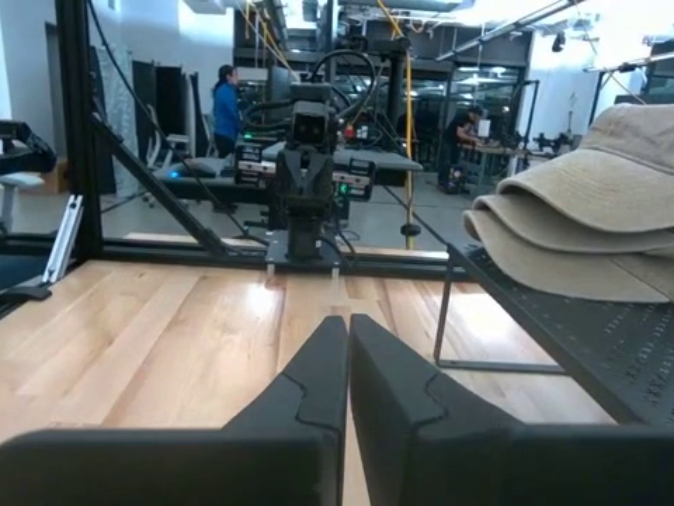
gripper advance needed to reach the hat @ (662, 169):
23.8 centimetres
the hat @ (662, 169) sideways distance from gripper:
24.9 centimetres right
